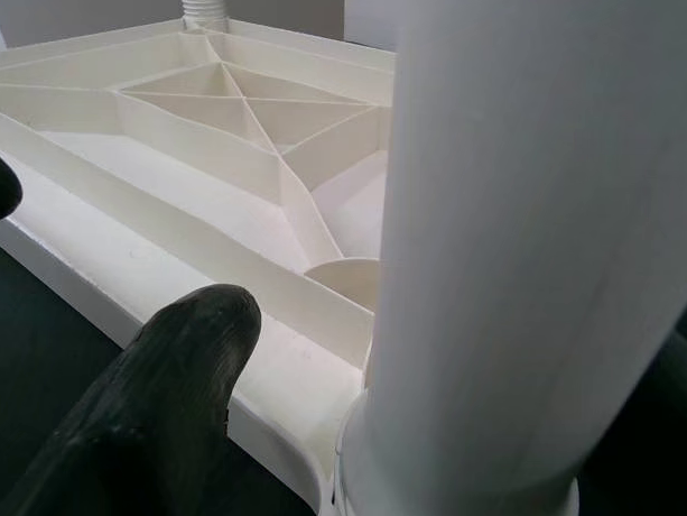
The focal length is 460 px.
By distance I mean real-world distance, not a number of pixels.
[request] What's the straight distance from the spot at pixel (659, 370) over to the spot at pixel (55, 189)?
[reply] 0.233 m
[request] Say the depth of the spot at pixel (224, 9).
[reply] 0.392 m
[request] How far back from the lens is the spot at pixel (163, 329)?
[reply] 0.072 m
